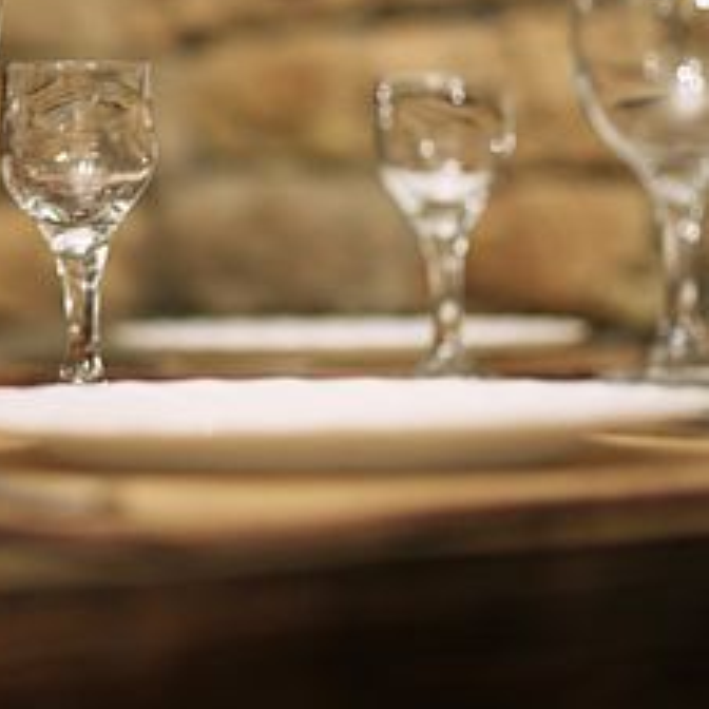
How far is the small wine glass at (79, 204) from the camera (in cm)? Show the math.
Edges: (77, 59), (77, 382)
Actual size ≈ 10.7 cm
Apparent size = 382 − 59 = 323 px
Focal length ≈ 4360 px
Depth = focal length × actual size ÷ apparent size = 4360 × 10.7 ÷ 323 = 144.4 cm
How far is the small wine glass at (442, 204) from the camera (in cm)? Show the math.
Edges: (444, 72), (444, 374)
Actual size ≈ 11.3 cm
Apparent size = 374 − 72 = 302 px
Depth = focal length × actual size ÷ apparent size = 4360 × 11.3 ÷ 302 = 163.1 cm
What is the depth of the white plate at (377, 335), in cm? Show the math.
Edges: (110, 338), (588, 332)
Actual size ≈ 19.6 cm
Apparent size = √((588 − 110)² + (338 − 332)²) = 478 px
Depth = focal length × actual size ÷ apparent size = 4360 × 19.6 ÷ 478 = 178.8 cm
